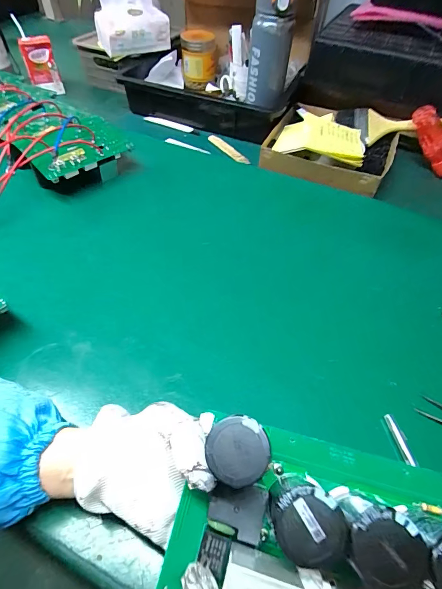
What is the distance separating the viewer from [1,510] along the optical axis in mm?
240

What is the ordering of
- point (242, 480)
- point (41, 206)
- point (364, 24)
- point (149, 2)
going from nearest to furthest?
point (242, 480) < point (41, 206) < point (364, 24) < point (149, 2)

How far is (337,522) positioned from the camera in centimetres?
16.0

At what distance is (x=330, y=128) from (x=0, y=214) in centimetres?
58.0

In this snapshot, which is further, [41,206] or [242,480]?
[41,206]

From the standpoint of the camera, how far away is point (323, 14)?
79.0 cm

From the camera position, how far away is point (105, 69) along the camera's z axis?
86.1cm

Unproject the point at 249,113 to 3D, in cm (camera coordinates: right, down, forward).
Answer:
(5.7, -36.6, 67.8)

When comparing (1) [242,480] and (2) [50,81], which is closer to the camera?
(1) [242,480]

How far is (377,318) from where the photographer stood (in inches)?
21.95

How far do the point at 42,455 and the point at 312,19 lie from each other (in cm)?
94.1

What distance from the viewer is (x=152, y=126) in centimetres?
76.7

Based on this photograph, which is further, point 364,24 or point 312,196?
point 364,24

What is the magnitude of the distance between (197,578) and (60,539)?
17.2cm

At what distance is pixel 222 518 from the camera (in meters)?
0.190

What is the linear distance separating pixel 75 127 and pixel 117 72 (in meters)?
0.404

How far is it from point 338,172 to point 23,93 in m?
0.654

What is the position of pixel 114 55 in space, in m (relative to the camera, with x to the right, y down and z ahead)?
(-0.255, -0.571, 0.800)

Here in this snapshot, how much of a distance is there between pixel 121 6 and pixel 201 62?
0.670 feet

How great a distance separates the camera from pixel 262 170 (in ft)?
2.033

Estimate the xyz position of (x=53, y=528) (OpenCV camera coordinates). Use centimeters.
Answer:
(-13.8, 19.3, 27.6)

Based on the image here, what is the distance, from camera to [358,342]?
0.563 m

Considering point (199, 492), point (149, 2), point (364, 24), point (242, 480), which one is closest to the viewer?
point (242, 480)
